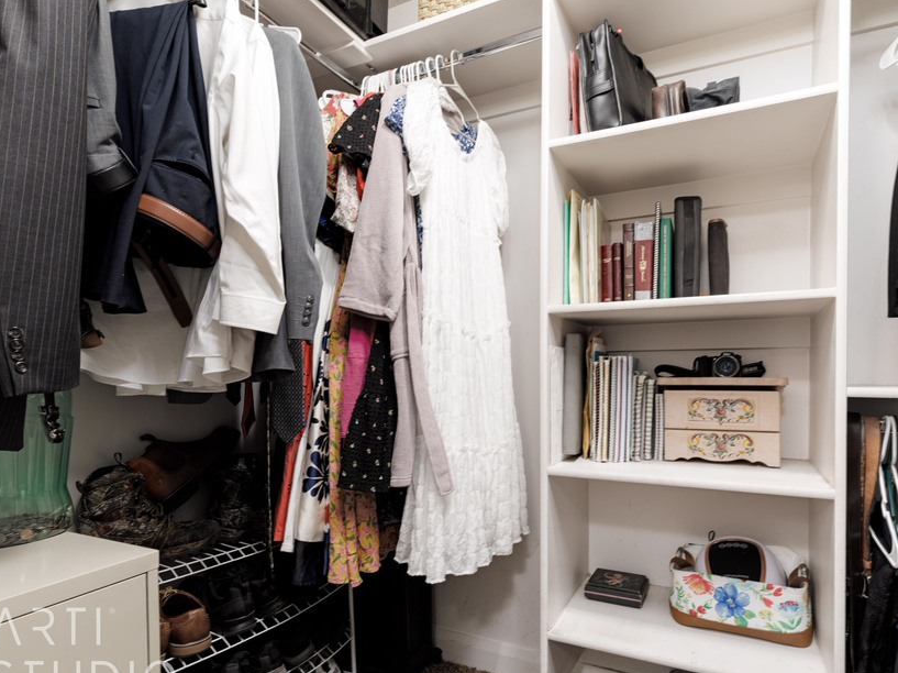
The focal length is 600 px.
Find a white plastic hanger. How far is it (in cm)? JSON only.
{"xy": [885, 509], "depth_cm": 117.5}
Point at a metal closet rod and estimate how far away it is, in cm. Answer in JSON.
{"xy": [487, 48], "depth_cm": 152.4}
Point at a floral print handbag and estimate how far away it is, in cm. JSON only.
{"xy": [743, 600], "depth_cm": 127.4}
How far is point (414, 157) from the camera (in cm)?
126.2
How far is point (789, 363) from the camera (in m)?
1.404
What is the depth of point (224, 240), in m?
1.031
